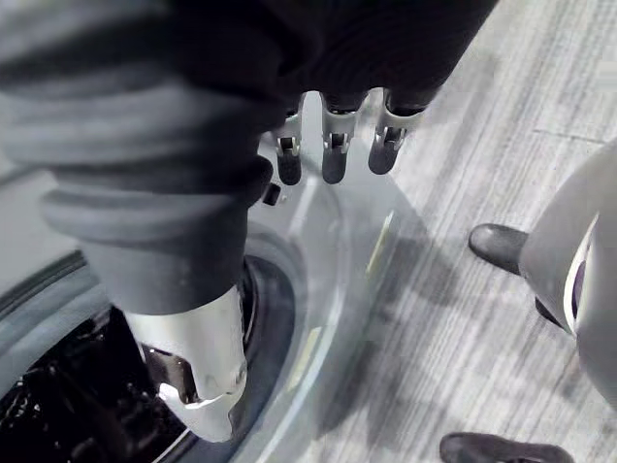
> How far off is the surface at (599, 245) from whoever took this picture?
15.6 cm
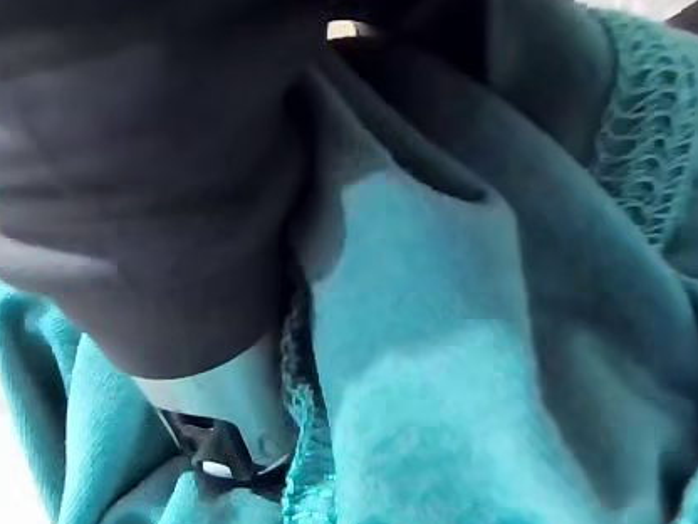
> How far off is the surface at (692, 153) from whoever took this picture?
8.0 cm
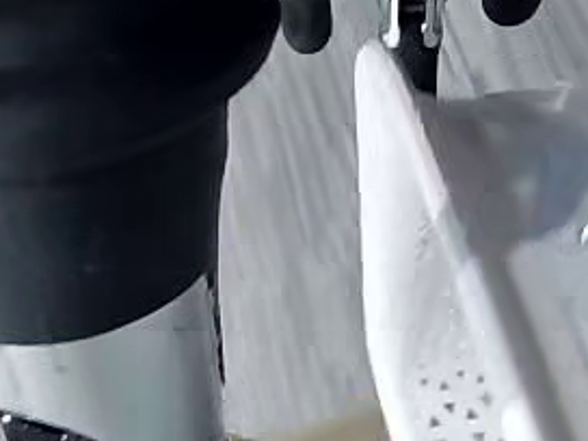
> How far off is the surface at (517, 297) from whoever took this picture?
9.3 cm
